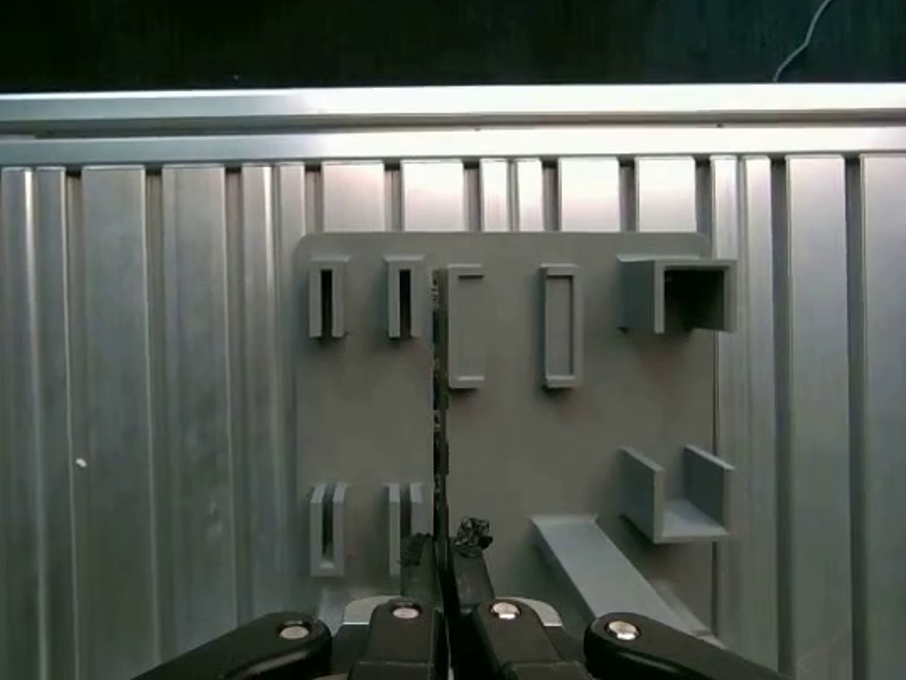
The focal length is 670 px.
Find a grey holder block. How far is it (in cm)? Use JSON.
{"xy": [694, 518], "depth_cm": 30.6}
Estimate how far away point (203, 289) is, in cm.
33.0
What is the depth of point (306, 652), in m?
0.10
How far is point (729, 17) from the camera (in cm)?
117.7
